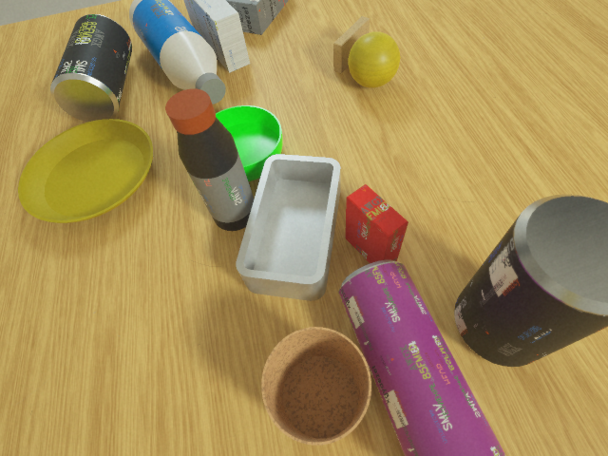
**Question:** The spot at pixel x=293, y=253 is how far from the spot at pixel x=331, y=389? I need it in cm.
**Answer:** 11.3

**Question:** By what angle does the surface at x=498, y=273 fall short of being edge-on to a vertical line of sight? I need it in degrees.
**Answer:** 0

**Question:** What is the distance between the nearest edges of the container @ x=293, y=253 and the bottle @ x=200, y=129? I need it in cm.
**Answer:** 0.7

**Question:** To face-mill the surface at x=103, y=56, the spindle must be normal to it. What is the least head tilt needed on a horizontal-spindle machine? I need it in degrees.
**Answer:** 42

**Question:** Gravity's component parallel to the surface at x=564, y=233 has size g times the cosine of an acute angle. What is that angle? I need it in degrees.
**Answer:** 90

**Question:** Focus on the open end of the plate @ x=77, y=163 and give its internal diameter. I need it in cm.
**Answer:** 13.1

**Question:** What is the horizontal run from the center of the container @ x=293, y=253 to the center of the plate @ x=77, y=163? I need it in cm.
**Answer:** 22.7

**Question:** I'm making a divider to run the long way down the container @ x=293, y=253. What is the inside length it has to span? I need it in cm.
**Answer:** 11.1

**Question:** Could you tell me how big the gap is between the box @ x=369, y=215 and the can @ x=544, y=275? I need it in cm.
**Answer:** 5.5

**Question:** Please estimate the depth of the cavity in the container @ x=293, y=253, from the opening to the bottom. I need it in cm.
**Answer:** 2.9

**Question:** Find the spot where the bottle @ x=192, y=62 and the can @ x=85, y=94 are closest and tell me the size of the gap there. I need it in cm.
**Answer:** 1.1

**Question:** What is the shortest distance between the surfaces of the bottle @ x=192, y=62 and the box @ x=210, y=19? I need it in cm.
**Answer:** 1.1

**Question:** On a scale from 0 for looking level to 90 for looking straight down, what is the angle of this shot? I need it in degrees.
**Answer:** 58

